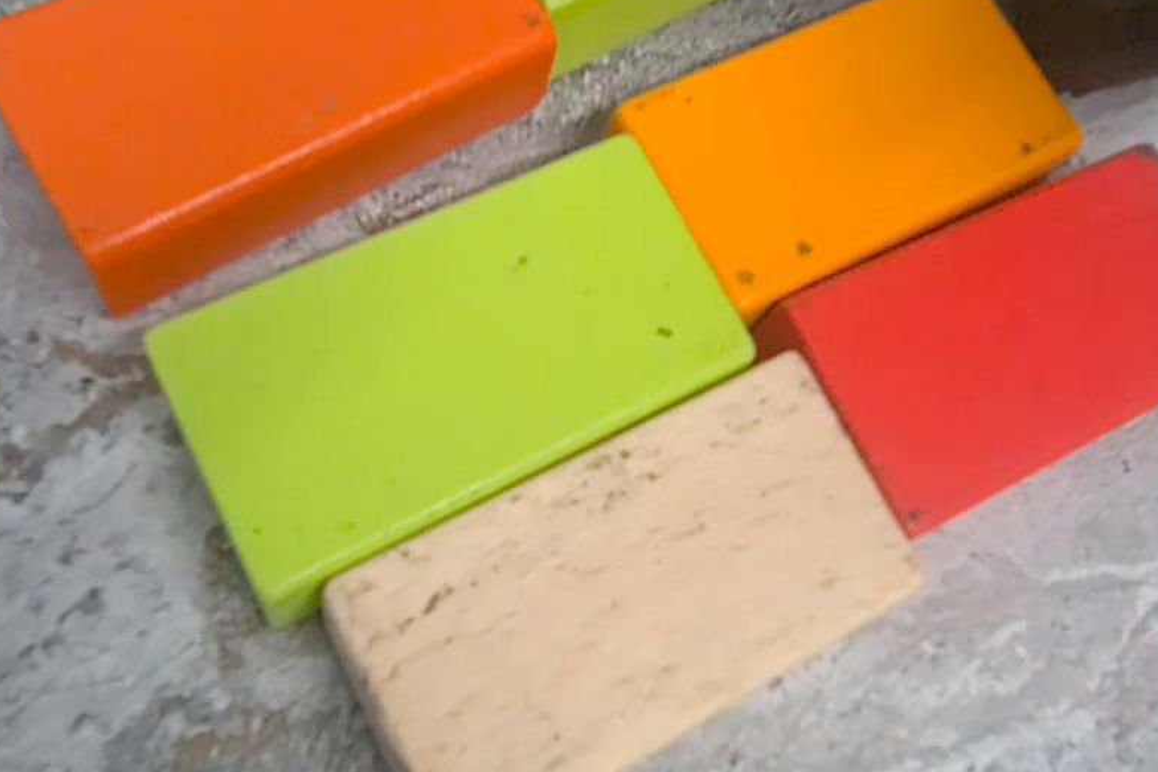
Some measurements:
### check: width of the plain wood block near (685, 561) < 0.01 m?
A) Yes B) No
B

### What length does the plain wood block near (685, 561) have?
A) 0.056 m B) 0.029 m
A

